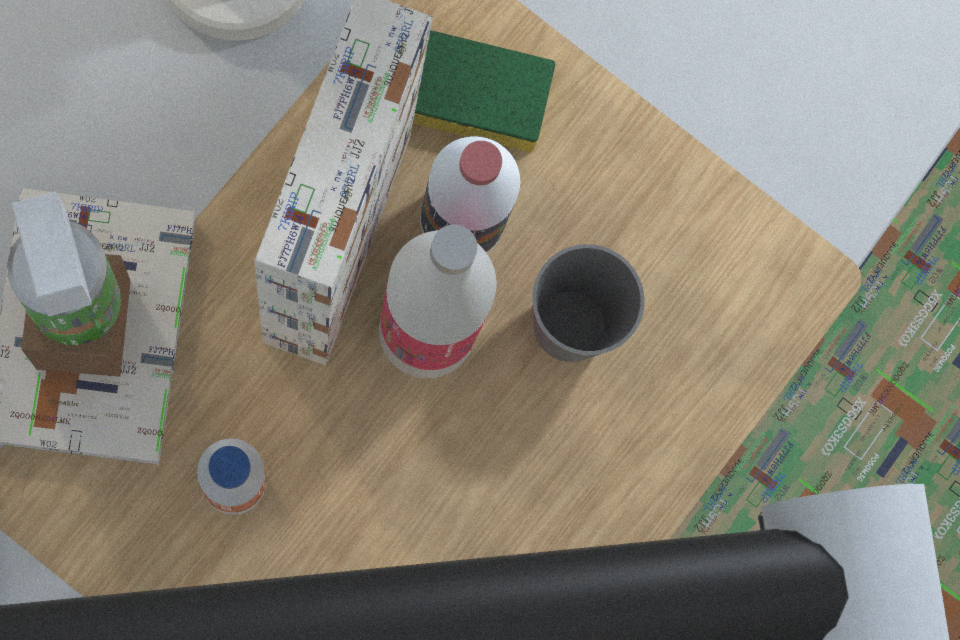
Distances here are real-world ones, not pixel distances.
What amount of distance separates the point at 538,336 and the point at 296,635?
0.760 metres

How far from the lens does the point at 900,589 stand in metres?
0.989

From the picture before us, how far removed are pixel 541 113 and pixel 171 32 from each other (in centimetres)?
30.5

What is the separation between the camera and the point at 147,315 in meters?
1.616

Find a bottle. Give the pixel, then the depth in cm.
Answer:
(232, 476), 150.9 cm

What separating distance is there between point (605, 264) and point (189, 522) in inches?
14.79

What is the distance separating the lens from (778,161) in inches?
66.99

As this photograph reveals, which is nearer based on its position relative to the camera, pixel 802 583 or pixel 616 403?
pixel 802 583

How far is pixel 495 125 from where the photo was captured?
5.410 feet

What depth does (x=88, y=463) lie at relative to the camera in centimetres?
160.9

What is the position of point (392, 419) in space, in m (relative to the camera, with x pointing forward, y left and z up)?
(1.635, 0.068, -0.078)

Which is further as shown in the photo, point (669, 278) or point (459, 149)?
point (669, 278)

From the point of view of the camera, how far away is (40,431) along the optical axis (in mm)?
1592

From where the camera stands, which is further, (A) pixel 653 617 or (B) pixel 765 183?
(B) pixel 765 183

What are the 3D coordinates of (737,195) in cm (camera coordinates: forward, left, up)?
(169.3, -20.9, 10.1)

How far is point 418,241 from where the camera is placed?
1458 mm

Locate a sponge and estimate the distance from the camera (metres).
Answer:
(483, 91), 1.653 metres

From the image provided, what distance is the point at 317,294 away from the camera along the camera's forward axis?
137.8 cm

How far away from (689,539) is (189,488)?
0.703 metres
